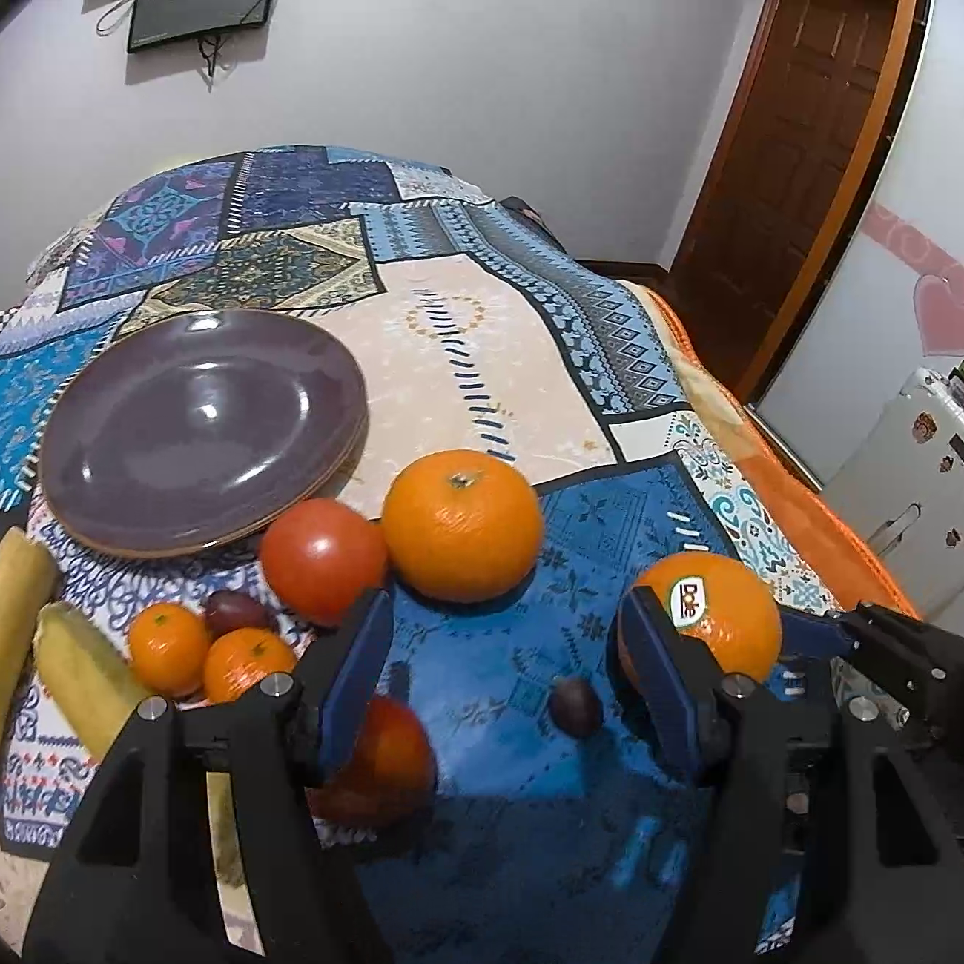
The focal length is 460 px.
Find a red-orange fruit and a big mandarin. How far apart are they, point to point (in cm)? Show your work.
Red-orange fruit: pixel (390, 757), depth ≈ 10.5 cm
Big mandarin: pixel (464, 523), depth ≈ 16.4 cm
Gap across the image ≈ 6.2 cm
Depth gap = 16.4 - 10.5 = 5.9 cm
Straight-line distance = √(gap across the image² + depth gap²) = √(6.2² + 5.9²) = 8.6 cm
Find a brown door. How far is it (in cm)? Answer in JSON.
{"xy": [790, 164], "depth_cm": 126.8}
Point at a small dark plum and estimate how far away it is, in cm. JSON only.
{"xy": [575, 705], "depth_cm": 15.2}
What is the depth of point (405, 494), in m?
0.170
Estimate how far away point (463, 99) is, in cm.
109.3
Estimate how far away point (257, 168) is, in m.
0.447
